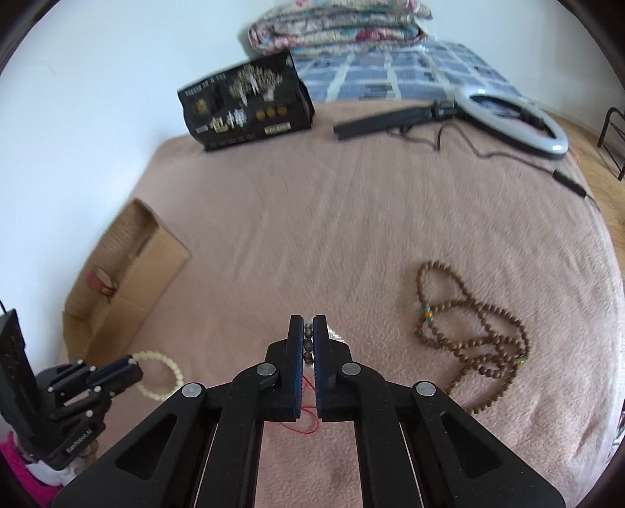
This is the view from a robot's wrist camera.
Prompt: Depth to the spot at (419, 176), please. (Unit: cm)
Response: 25.4 centimeters

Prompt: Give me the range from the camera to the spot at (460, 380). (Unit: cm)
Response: 14.1 centimeters

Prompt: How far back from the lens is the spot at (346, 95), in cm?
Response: 44.4 centimeters

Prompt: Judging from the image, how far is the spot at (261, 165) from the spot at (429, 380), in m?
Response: 0.352 meters

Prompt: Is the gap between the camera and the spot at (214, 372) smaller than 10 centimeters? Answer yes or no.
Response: no

